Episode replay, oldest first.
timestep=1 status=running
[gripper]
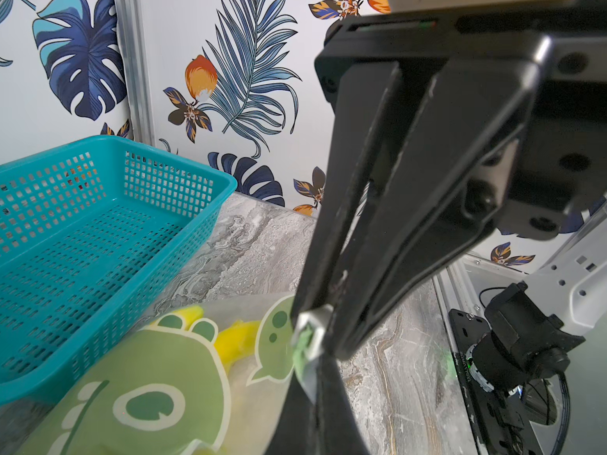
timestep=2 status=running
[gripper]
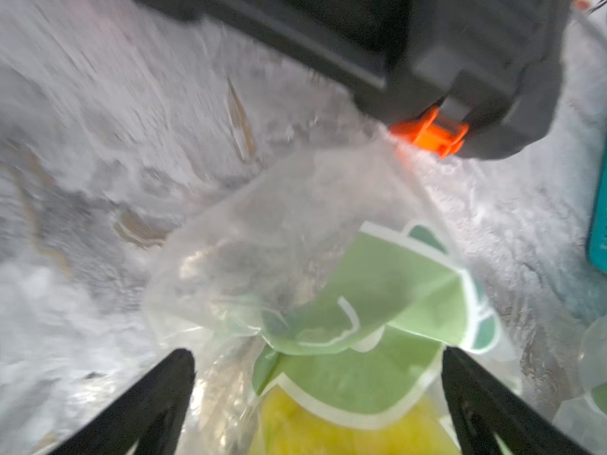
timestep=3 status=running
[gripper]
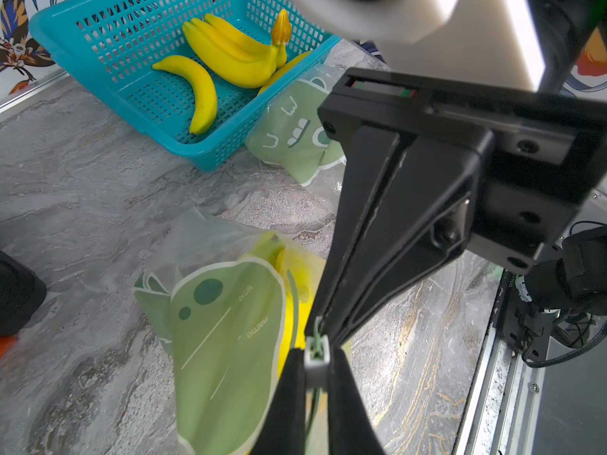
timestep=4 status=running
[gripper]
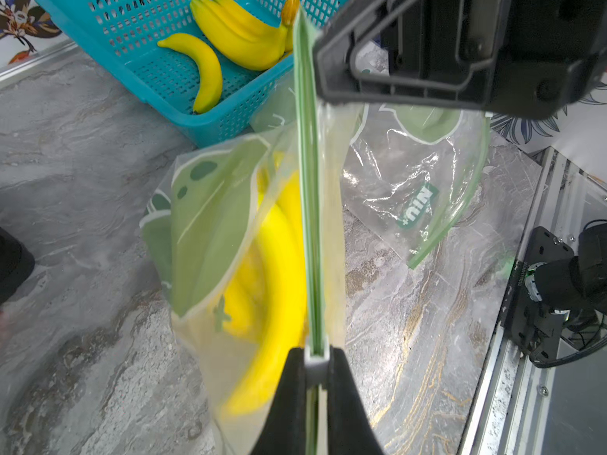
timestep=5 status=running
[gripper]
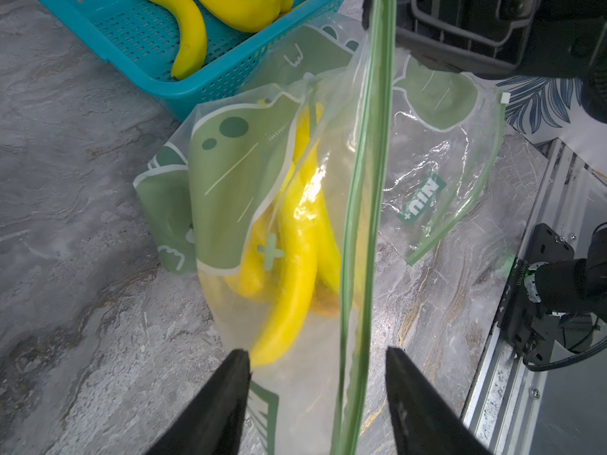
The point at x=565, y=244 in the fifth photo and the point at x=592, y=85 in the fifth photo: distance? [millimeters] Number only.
406
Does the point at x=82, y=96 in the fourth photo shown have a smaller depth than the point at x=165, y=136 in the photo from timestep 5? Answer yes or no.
no
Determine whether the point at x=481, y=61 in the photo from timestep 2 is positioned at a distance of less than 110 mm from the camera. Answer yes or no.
no
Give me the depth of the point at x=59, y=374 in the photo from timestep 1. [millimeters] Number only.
237
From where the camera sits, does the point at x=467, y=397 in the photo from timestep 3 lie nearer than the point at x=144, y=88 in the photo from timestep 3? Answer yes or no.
yes
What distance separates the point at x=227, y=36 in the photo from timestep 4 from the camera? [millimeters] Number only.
397
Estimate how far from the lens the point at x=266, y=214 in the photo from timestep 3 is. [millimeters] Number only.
380
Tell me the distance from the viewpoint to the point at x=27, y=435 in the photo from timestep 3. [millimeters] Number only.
269
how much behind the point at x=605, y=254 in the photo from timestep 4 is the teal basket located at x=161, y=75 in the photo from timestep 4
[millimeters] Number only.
131
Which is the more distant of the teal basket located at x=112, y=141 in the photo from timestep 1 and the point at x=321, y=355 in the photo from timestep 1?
teal basket located at x=112, y=141 in the photo from timestep 1
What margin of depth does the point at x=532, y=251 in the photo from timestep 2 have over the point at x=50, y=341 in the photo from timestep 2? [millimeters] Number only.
111
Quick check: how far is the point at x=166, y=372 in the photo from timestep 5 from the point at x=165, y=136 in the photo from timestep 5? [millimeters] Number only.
237
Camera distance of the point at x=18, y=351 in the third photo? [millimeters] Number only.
289
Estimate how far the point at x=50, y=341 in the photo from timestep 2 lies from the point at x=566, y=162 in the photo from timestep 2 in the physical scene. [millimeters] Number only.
473
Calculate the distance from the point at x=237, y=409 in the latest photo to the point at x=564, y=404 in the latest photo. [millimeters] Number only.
464
